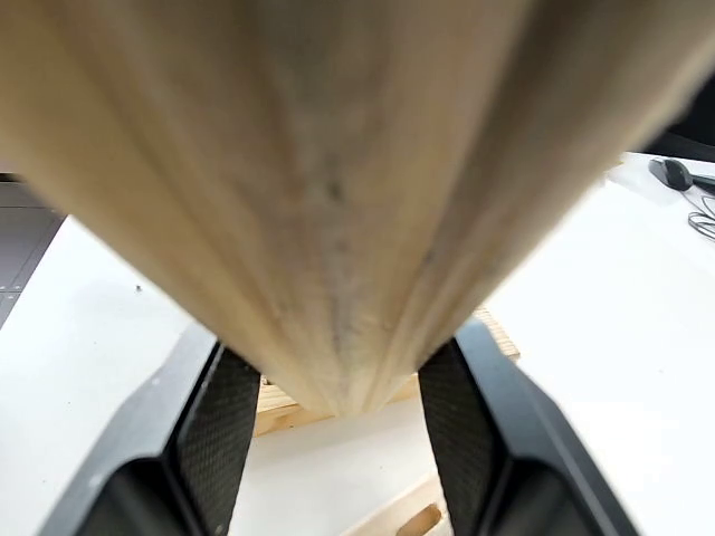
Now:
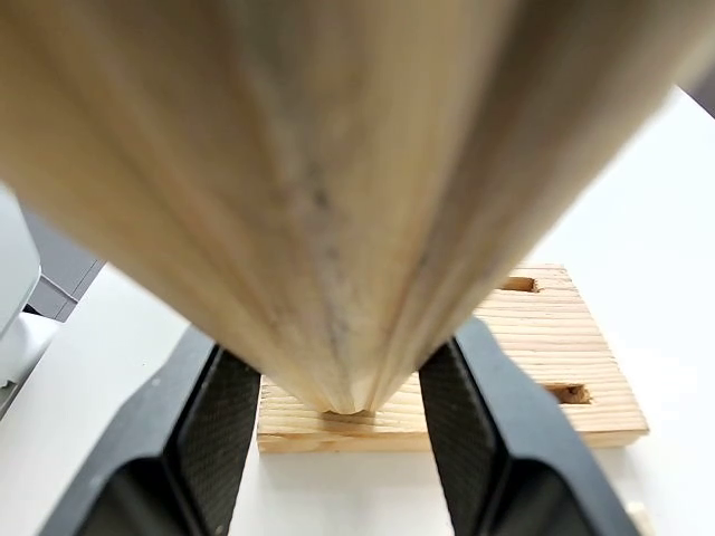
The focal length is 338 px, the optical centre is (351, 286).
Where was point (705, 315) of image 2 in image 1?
[536, 280]
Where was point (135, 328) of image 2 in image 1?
[48, 377]
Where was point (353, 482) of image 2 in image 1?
[292, 460]
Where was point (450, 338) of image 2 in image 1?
on the gripper
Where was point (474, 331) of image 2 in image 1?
on the gripper
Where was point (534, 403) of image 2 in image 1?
on the gripper
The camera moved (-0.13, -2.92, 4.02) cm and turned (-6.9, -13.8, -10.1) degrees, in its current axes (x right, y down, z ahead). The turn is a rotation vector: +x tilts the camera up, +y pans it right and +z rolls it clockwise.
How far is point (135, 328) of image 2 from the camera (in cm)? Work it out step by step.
In image 1: (48, 377)
Lens distortion: small
Corrected for the turn = (48, 377) rotated by (6.9, 13.8, 10.1) degrees = (168, 285)
Shift in y = 285 - 328 = -43 px
Pixels from centre = 285 - 286 = -1 px
Depth = (focal length * move down - pixels from centre * move ahead) / shift = (338 * (-2.92) - (-1) * 4.02) / (-43) = (-986.96 - (-4.02)) / (-43) = -982.94 / (-43) = 22.9 cm
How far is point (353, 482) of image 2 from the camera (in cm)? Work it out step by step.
In image 1: (292, 460)
Lens distortion: small
Corrected for the turn = (292, 460) rotated by (6.9, 13.8, 10.1) degrees = (351, 403)
Shift in y = 403 - 482 = -79 px
Pixels from centre = 403 - 286 = 117 px
Depth = (focal length * move down - pixels from centre * move ahead) / shift = (338 * (-2.92) - 117 * 4.02) / (-79) = (-986.96 - 470.34) / (-79) = -1457.3 / (-79) = 18.4 cm
